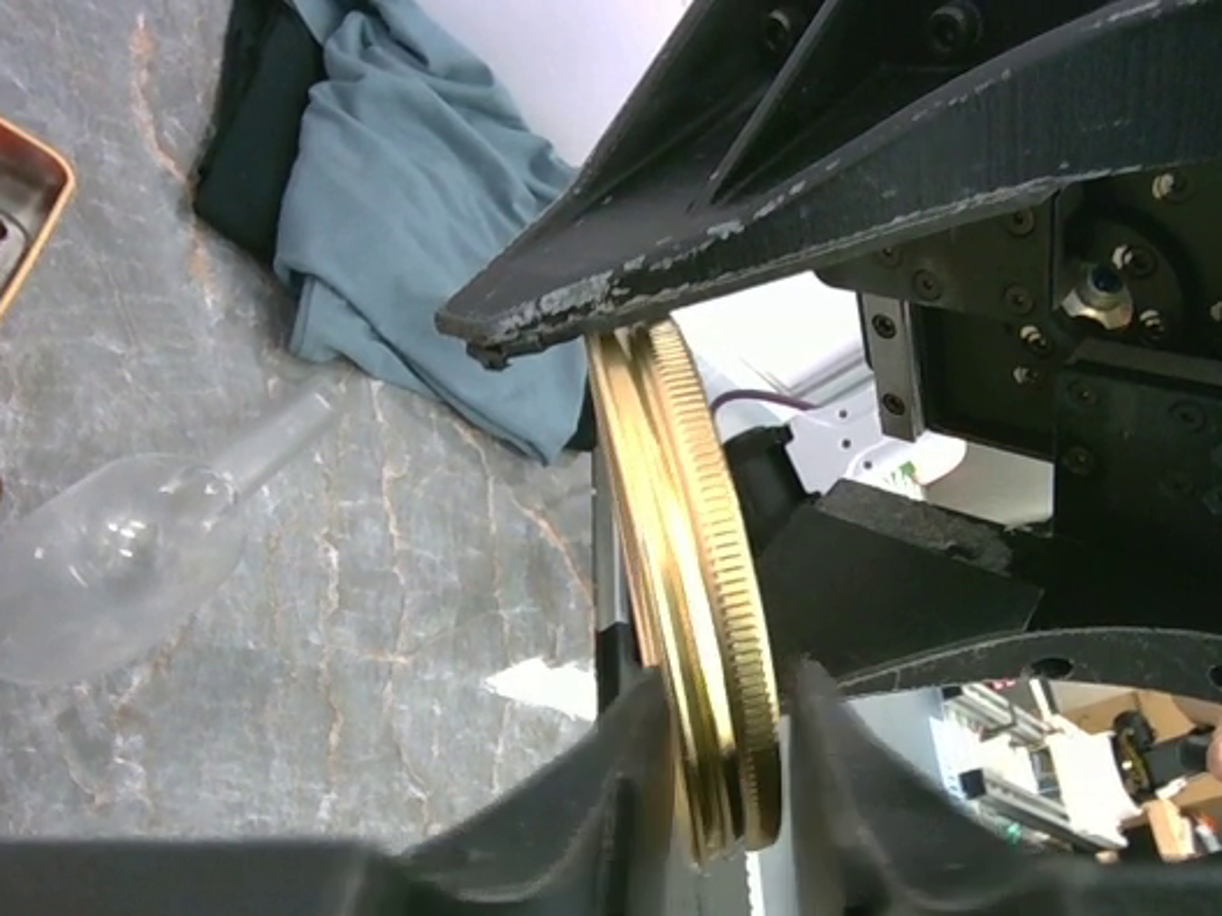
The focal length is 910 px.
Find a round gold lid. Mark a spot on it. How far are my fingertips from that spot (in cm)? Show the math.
Where the fingertips would meet: pixel (729, 674), depth ~ 14.9 cm
Round gold lid: pixel (687, 555), depth ~ 10.0 cm
Ahead = object depth - fingertip depth = 10.0 - 14.9 = -4.9 cm
Right of the fingertips ~ -0.4 cm
Down from the fingertips ~ -1.9 cm
Straight-line distance = sqrt(ahead**2 + right**2 + down**2) = sqrt((-4.9)**2 + (-0.4)**2 + (-1.9)**2) = 5.3 cm
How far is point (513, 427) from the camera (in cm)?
57.0
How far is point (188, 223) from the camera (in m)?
0.457
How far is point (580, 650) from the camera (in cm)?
57.0
